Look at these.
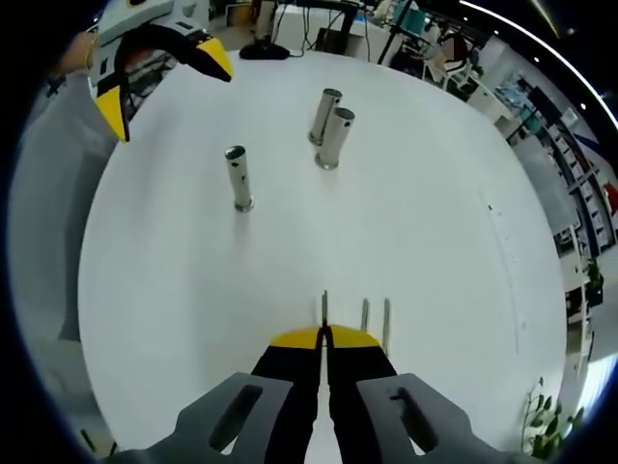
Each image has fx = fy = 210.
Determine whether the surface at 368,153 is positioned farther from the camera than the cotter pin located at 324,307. yep
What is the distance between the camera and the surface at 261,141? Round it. It's about 0.20 meters away.
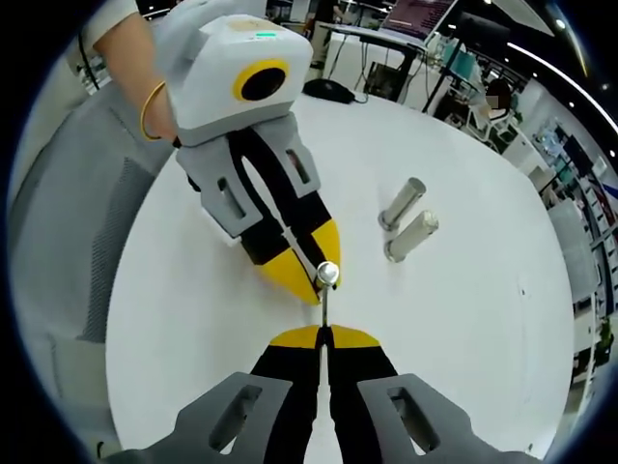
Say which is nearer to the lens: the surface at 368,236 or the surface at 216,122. It looks like the surface at 216,122 is nearer.
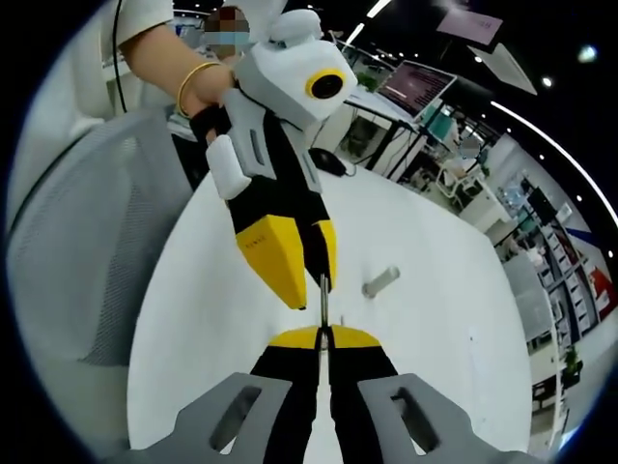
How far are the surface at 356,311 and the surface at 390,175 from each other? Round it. Around 2.02 meters.
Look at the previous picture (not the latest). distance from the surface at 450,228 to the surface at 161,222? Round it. Approximately 0.36 meters.
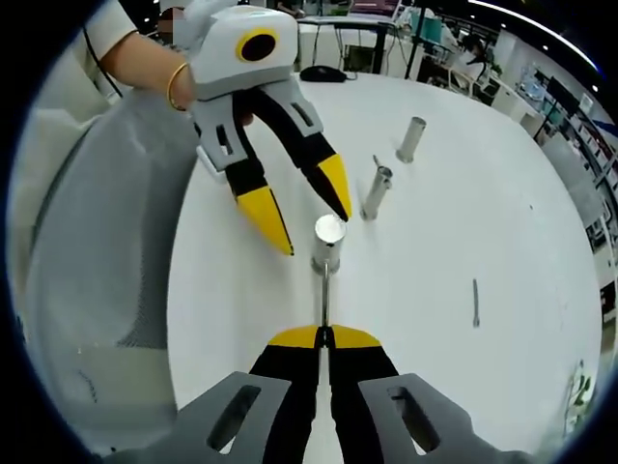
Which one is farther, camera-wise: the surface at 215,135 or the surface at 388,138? That would be the surface at 388,138.
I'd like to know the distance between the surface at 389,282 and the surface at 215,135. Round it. My estimate is 0.18 meters.
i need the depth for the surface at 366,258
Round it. Its depth is about 0.19 meters.
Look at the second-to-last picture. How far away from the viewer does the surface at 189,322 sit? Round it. Around 0.18 meters.
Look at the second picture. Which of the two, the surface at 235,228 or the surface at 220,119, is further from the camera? The surface at 235,228, I'd say.
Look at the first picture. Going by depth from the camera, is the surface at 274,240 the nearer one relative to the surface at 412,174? yep
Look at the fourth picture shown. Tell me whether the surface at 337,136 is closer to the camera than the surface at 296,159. nope
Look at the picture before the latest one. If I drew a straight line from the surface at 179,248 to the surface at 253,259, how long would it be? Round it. It's about 0.19 meters.
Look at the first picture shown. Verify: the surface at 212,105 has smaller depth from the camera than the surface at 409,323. nope
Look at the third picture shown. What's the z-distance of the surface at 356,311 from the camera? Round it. About 0.27 meters from the camera.
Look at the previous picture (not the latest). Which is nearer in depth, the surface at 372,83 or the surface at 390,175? Pretty sure it's the surface at 390,175.
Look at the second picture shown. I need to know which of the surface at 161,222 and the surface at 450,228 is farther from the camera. The more distant is the surface at 450,228.
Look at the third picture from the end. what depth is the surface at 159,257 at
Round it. It's 0.16 meters away.
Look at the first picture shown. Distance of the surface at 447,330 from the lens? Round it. Roughly 0.16 meters.
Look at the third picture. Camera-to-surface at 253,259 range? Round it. About 0.10 meters.
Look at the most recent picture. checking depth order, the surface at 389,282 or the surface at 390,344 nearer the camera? Closer: the surface at 390,344
